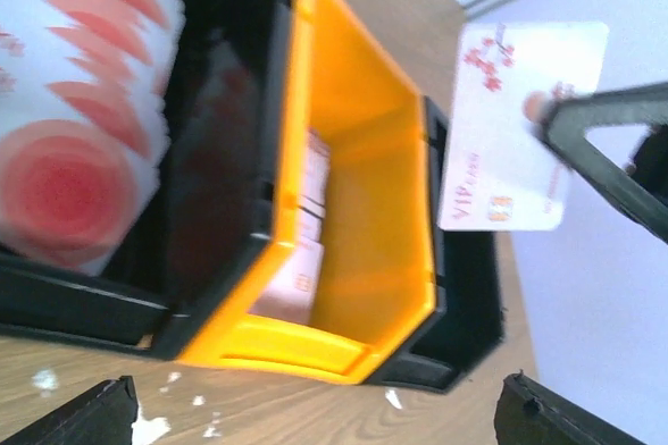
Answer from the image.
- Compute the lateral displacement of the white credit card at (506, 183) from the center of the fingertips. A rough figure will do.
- 9 centimetres to the right
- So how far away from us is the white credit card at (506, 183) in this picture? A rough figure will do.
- approx. 20 centimetres
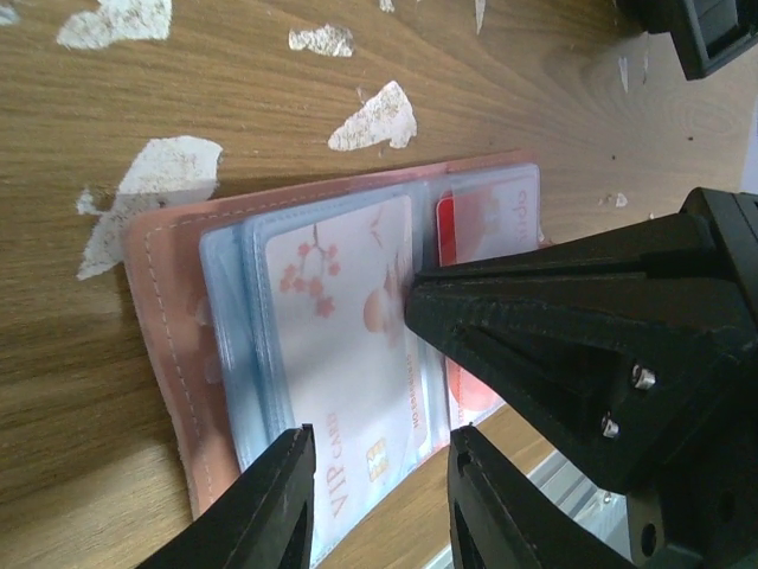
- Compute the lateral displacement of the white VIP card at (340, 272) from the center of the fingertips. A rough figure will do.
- 1 centimetre to the left
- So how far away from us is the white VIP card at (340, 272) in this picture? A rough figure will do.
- approx. 12 centimetres
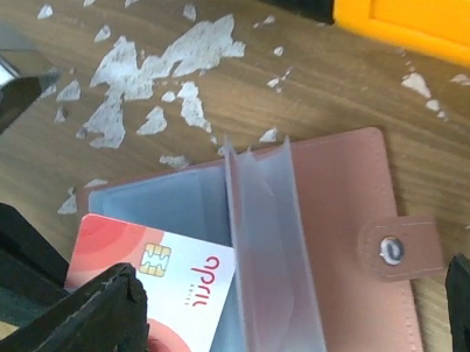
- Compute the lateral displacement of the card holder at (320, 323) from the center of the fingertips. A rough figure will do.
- 1 centimetre to the right
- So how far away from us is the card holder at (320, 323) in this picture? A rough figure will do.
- approx. 18 centimetres
